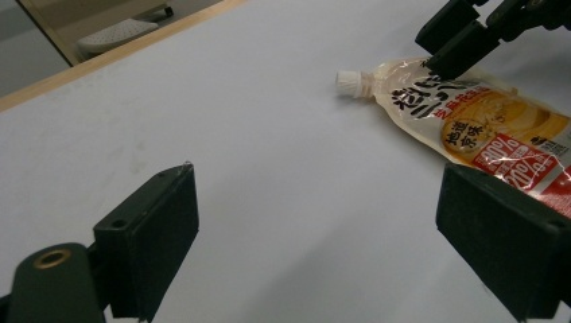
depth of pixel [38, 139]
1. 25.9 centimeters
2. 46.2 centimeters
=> 1. 25.9 centimeters
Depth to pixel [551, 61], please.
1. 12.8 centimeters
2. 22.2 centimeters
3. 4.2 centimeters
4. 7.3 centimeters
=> 2. 22.2 centimeters
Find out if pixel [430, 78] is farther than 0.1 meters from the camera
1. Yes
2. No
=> 1. Yes
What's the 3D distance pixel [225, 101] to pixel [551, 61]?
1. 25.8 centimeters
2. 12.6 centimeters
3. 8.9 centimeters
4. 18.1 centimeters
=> 1. 25.8 centimeters
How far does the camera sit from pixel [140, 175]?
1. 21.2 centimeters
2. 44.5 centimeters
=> 1. 21.2 centimeters
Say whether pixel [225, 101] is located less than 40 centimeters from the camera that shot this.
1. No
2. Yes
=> 2. Yes
